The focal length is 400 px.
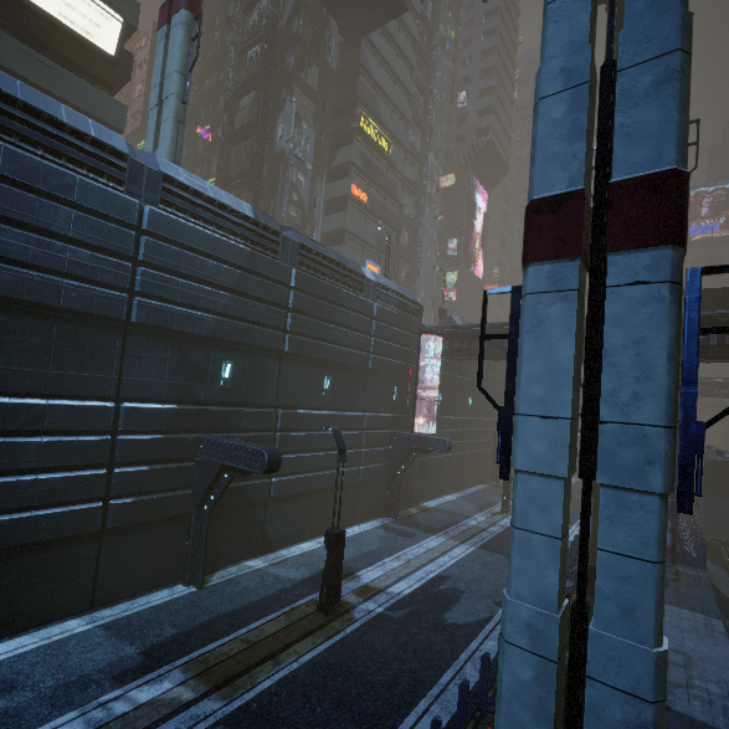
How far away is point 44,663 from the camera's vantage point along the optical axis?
8919mm

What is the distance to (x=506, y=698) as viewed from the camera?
6.03 m

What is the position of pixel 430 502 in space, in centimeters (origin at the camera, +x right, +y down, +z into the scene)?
(455, 953, 2706)

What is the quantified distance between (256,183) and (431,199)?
29300 millimetres

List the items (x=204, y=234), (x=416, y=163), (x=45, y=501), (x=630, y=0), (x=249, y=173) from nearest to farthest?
(x=630, y=0) → (x=45, y=501) → (x=204, y=234) → (x=249, y=173) → (x=416, y=163)

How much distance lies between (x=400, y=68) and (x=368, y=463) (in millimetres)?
40409

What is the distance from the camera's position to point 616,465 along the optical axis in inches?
220

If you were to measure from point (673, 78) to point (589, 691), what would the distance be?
880 cm

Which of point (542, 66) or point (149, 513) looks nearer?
point (542, 66)

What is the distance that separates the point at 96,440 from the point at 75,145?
27.0 feet

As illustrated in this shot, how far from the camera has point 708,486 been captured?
24.0m

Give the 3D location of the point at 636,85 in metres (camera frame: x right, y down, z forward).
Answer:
(4.09, -4.19, 6.09)

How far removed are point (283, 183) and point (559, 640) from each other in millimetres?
32202

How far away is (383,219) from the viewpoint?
39017mm

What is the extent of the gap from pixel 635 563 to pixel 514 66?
8132 centimetres

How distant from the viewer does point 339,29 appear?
34.6 meters

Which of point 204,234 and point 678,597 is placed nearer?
point 204,234

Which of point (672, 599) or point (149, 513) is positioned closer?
point (149, 513)

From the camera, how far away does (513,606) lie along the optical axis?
20.1 ft

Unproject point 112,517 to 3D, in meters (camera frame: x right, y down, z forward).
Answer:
(-7.27, 4.42, 11.39)

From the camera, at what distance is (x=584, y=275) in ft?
21.8

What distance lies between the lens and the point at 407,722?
8.05 m

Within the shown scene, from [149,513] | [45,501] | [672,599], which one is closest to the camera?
[45,501]
